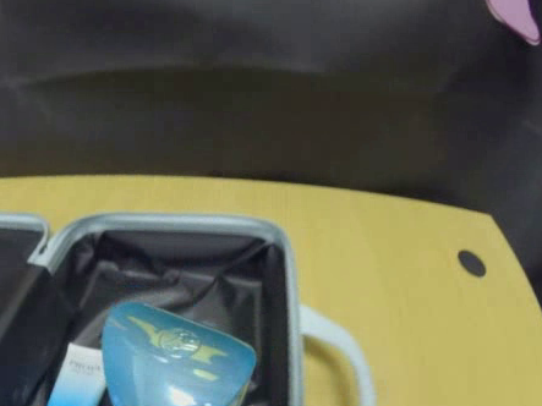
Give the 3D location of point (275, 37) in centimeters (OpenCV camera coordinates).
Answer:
(2.3, -28.1, 55.5)

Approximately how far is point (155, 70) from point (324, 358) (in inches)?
20.16

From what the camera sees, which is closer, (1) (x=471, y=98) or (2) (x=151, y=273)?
(2) (x=151, y=273)

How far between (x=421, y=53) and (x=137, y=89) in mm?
444

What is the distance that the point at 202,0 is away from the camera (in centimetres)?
51.9

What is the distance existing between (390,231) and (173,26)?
45.0cm

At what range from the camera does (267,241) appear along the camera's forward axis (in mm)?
405

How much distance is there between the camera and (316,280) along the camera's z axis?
1.456 ft

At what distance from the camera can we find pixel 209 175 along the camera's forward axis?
69.5 cm

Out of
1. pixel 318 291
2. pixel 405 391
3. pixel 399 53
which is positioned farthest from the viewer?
pixel 399 53

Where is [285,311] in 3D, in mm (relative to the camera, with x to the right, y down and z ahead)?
(14, 96, 312)

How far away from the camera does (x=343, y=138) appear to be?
0.655 m

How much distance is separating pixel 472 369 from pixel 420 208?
12.31 inches

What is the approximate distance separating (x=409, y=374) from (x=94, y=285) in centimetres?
33.5

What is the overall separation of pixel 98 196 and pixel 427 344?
0.514 metres

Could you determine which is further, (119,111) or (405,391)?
(119,111)

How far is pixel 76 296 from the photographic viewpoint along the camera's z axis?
1.146 ft

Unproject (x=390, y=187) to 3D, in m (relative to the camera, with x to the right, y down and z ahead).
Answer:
(0.217, -0.040, 0.708)

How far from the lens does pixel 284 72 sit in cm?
59.0

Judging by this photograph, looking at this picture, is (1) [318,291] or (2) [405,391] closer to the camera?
(2) [405,391]

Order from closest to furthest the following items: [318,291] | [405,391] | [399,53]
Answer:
1. [405,391]
2. [318,291]
3. [399,53]

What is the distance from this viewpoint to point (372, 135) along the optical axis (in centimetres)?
64.9

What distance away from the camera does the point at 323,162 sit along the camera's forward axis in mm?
681
